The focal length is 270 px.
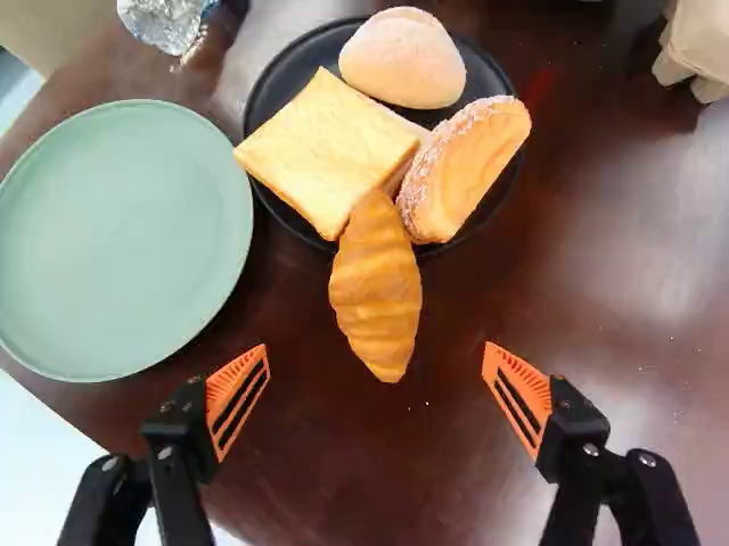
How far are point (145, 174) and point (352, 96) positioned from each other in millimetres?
207

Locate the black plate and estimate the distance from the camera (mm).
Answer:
[488,72], 264 mm

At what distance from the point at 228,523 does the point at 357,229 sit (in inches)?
9.73

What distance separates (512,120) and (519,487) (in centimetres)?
28.5

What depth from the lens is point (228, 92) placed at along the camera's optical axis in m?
0.279

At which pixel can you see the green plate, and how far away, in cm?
(125,240), 24.4 cm

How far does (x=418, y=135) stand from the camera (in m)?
0.237

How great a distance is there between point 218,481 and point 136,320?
0.149 m

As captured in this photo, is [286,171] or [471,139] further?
[286,171]

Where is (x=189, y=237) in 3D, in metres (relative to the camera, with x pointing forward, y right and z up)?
(0.243, -0.165, 0.042)

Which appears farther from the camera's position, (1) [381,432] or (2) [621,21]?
(2) [621,21]

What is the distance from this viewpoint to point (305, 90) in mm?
232

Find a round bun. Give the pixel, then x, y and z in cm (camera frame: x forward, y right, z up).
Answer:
(403,59), at (22.3, 2.4, 18.4)

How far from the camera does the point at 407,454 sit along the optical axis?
0.215 metres

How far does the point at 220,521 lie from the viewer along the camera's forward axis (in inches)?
8.18

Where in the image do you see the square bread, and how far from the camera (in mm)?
(325, 154), 220 mm

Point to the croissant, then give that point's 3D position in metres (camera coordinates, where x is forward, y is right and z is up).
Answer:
[378,290], at (0.182, 0.003, -0.005)

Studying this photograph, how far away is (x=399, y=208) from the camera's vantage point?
0.212 metres

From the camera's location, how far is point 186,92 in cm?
27.9

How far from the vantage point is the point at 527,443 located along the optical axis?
5.06 inches

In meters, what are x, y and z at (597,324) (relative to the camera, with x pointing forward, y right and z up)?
(0.232, 0.191, -0.035)

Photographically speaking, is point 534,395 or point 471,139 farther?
point 471,139
